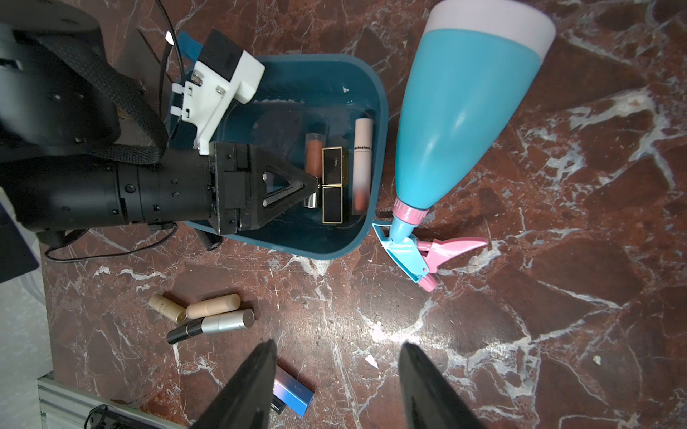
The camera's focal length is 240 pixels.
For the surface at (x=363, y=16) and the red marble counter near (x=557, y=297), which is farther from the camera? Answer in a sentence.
Seen from the camera, of the surface at (x=363, y=16) and the red marble counter near (x=557, y=297) the further one is the surface at (x=363, y=16).
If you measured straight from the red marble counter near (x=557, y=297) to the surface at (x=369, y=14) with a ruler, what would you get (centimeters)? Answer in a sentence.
As the crow flies, the red marble counter near (x=557, y=297) to the surface at (x=369, y=14) is 31.3 cm.
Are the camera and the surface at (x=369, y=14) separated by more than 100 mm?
yes
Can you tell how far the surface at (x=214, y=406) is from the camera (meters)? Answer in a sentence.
In this image, the depth of the surface at (x=214, y=406) is roughly 0.063 m.
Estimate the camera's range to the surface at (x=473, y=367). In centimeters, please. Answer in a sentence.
The surface at (x=473, y=367) appears at a camera distance of 24.0 cm.
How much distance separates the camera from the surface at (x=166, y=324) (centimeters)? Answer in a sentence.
The depth of the surface at (x=166, y=324) is 39.1 cm.
